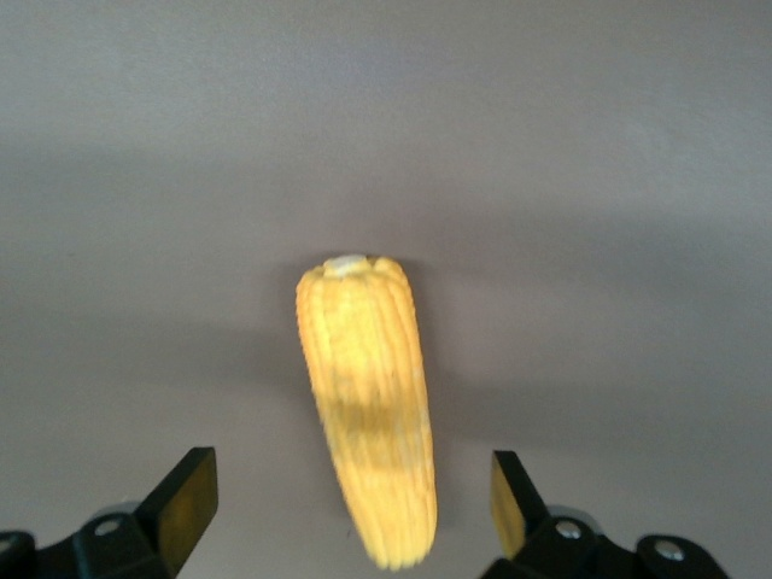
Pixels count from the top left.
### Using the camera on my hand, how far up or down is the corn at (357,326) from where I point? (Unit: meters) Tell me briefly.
Around 0.043 m up, I think.

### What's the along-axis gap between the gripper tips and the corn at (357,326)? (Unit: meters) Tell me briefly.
Something like 0.026 m.

